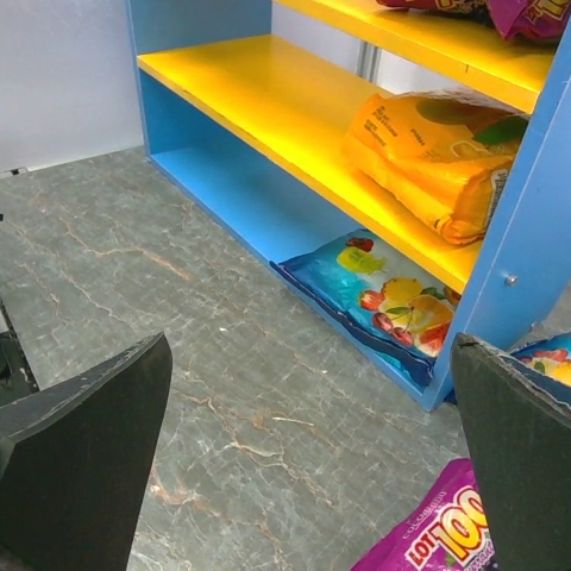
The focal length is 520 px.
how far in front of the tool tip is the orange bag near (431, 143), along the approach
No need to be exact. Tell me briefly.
Approximately 10 inches.
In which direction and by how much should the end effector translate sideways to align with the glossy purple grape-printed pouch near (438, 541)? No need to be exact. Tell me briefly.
Approximately 3 inches to the right.
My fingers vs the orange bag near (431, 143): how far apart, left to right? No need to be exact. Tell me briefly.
About 3 inches to the right.
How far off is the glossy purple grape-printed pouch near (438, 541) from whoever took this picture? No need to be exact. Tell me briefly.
12 inches.
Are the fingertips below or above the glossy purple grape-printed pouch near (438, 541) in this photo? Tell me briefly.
In the photo, the fingertips are above the glossy purple grape-printed pouch near (438, 541).
